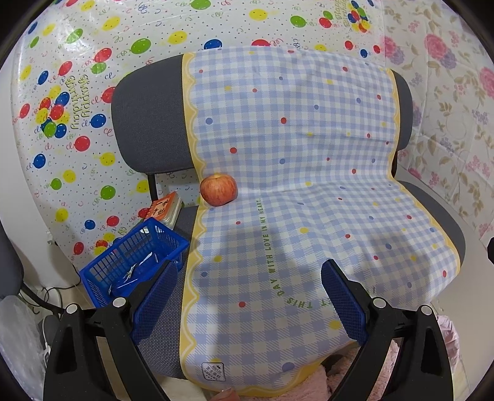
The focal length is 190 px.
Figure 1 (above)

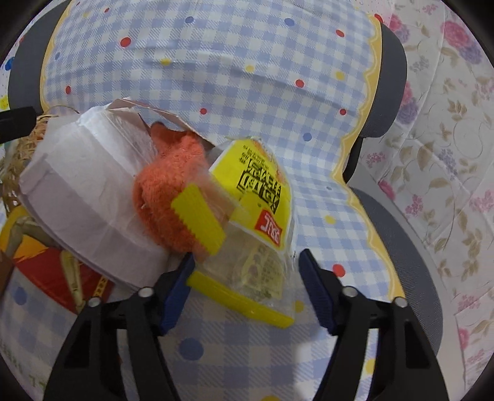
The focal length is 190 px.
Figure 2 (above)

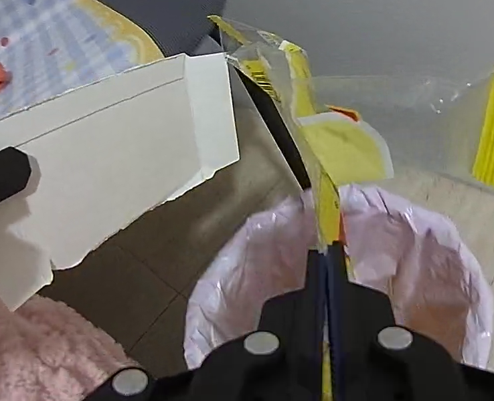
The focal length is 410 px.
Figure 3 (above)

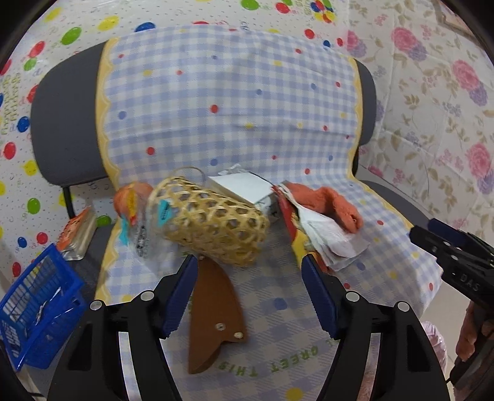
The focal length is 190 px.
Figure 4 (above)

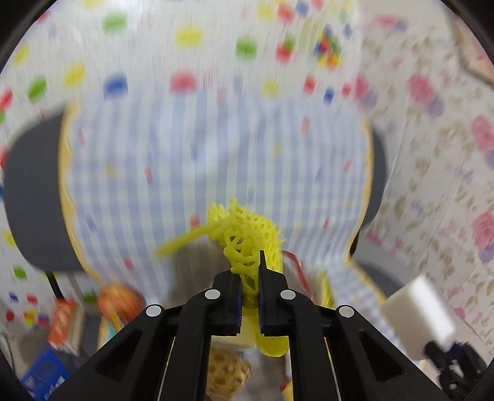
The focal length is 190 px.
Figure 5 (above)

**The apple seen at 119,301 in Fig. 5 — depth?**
Around 227 millimeters.

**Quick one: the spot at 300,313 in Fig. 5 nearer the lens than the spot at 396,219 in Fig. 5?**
Yep.

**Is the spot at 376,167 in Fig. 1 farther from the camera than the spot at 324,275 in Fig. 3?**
Yep.

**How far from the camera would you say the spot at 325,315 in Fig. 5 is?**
Around 66 millimeters.

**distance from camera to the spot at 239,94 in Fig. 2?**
Around 223 millimeters.

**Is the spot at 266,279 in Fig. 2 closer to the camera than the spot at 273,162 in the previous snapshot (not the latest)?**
Yep.

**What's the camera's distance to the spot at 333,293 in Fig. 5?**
Around 348 millimeters.

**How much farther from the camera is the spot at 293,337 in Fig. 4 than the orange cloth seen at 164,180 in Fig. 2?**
44 millimeters.

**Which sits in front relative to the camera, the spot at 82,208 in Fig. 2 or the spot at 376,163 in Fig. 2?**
The spot at 82,208 in Fig. 2.

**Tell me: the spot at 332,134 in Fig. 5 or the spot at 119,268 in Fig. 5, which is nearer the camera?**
The spot at 119,268 in Fig. 5.

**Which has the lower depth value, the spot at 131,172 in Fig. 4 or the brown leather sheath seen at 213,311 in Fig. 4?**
The brown leather sheath seen at 213,311 in Fig. 4.

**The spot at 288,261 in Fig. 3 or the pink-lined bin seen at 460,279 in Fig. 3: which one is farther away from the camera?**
The spot at 288,261 in Fig. 3.

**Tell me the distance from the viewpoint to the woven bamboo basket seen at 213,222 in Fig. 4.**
Around 185 millimeters.

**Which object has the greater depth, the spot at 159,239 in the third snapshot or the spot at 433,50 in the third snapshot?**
The spot at 159,239 in the third snapshot.

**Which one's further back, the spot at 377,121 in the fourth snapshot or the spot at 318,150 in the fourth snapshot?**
The spot at 377,121 in the fourth snapshot.

